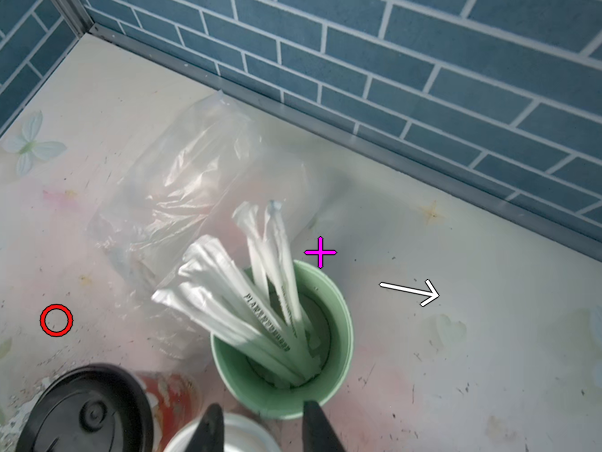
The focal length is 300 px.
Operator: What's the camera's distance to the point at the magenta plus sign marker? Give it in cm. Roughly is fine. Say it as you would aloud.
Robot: Forty centimetres
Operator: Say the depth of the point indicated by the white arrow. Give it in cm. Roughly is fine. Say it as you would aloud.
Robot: Thirty-nine centimetres
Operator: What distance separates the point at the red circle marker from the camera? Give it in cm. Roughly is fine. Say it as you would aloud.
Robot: Thirty-six centimetres
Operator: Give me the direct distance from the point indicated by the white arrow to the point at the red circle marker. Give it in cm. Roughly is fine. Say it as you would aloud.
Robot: Forty-nine centimetres
